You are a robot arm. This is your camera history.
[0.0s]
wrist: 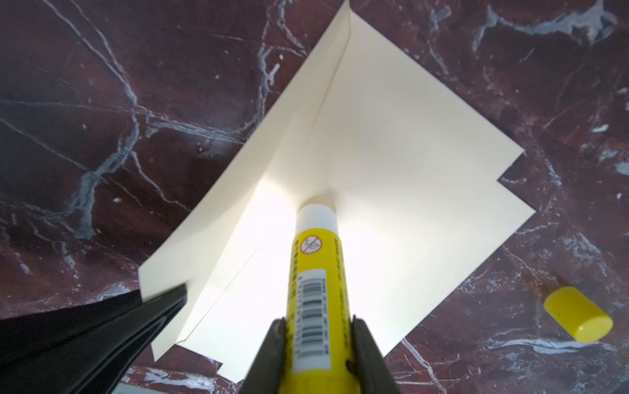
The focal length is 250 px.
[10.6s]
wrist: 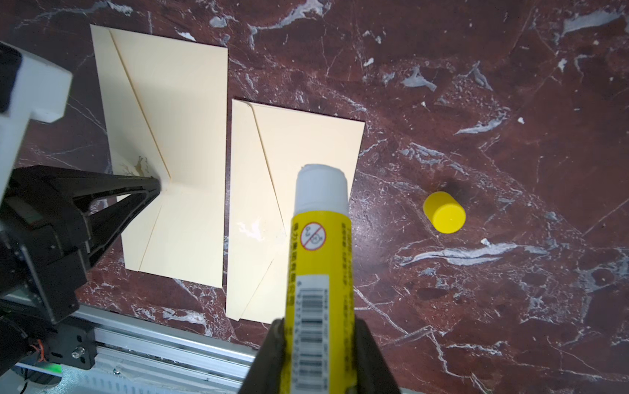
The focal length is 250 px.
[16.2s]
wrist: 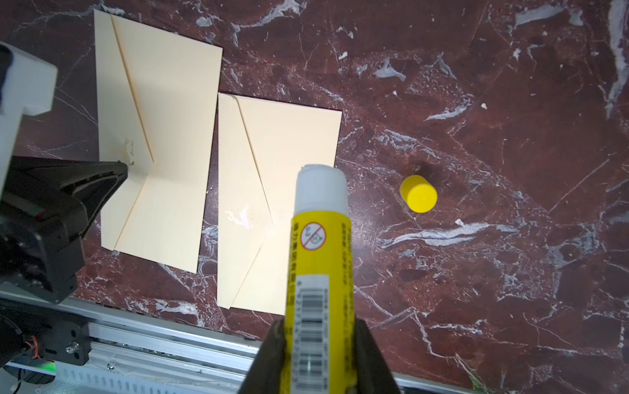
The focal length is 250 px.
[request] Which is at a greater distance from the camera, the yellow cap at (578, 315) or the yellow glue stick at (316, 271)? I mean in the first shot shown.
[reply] yellow cap
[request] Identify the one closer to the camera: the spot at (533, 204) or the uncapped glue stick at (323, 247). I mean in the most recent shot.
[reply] uncapped glue stick at (323, 247)
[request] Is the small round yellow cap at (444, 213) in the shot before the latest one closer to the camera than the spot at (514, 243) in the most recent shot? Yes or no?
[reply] Yes.
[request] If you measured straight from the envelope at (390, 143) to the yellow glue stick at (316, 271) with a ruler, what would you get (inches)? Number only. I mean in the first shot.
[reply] 2.8
